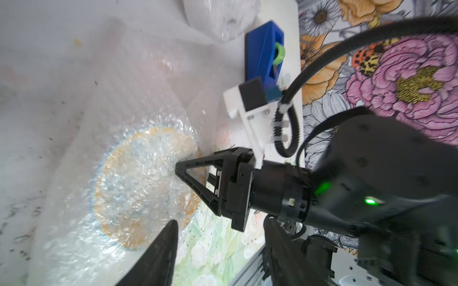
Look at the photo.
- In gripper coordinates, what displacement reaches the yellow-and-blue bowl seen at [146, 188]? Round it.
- Left by 9 centimetres, then down by 5 centimetres, then forward by 8 centimetres
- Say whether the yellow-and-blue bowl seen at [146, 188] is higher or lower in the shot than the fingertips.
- Higher
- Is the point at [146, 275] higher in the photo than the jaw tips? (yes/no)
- No
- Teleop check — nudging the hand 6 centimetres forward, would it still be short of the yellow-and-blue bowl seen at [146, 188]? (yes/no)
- Yes
